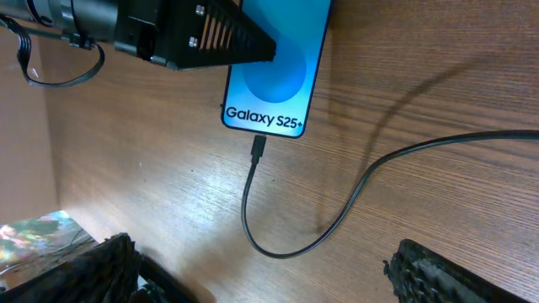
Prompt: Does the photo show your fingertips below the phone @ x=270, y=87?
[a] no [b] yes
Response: b

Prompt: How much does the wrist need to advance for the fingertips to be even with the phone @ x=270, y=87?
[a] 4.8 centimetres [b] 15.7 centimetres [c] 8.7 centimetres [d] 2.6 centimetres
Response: b

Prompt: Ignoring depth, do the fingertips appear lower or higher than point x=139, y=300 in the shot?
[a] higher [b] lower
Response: a

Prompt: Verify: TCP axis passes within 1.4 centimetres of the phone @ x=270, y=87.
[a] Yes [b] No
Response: b

